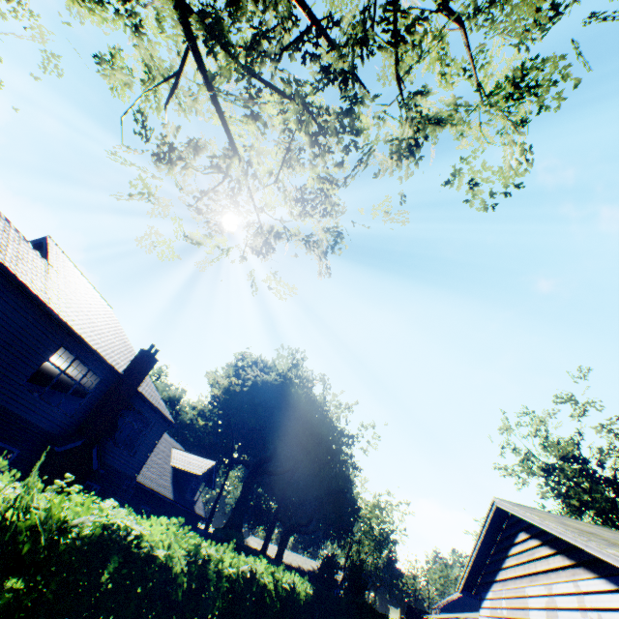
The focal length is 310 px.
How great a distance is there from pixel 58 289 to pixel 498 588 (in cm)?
2089

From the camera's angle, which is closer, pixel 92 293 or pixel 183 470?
pixel 92 293

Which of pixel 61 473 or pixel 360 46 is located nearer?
pixel 360 46

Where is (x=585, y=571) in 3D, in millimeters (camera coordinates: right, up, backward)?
(5743, -5442, -6438)

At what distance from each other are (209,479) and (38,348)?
18.2 metres

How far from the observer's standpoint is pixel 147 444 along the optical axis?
59.8 ft

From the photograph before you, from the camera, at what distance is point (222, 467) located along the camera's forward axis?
51125 millimetres

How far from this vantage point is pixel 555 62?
6043 millimetres

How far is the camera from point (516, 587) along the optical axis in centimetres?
940

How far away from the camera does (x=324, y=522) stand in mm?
57531

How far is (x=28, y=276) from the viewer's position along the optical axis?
465 inches

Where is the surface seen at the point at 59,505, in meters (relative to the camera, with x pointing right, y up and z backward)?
(-3.11, -2.44, -3.86)

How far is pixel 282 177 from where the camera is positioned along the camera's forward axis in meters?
6.10

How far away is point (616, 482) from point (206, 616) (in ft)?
115

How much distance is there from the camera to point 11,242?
1198cm

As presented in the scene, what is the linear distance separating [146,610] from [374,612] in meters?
24.6

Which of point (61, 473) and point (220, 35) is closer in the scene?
point (220, 35)

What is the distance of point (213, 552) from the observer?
7.25 metres

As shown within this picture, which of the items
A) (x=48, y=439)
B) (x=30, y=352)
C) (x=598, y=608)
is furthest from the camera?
(x=48, y=439)

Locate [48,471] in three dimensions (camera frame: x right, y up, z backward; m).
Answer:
(-10.55, -6.56, -12.53)

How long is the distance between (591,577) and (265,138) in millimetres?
11936

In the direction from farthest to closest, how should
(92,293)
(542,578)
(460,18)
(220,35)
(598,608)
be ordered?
(92,293), (542,578), (598,608), (460,18), (220,35)

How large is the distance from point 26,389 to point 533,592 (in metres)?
17.9
